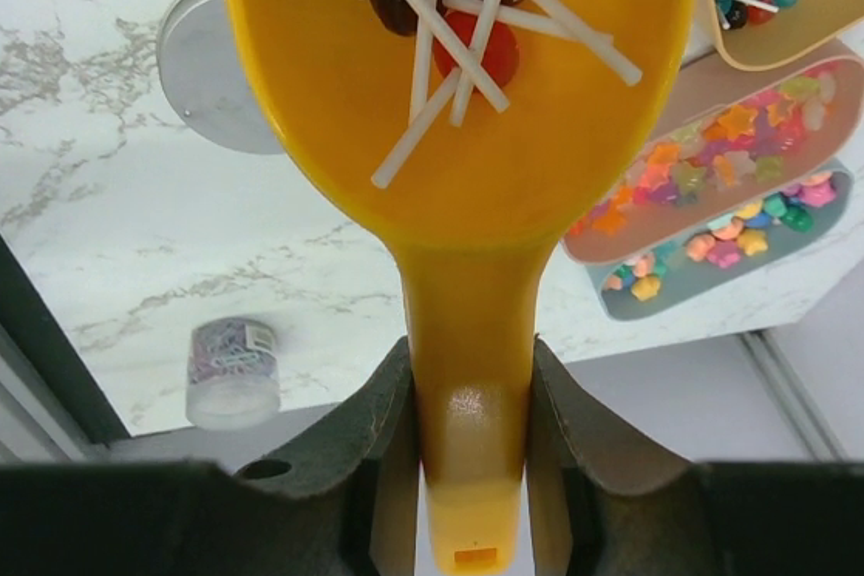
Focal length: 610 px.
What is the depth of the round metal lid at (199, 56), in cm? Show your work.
True size ≈ 7.0 cm
Opposite edges: (178, 1), (235, 151)
Size in the image = √((235 - 178)² + (151 - 1)²) = 160 px
Depth = focal length · true size / size in the image = 610 · 7.0 / 160 = 26.7 cm
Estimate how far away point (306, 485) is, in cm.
6.3
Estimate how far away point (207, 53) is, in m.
0.245
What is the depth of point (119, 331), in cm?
38.5
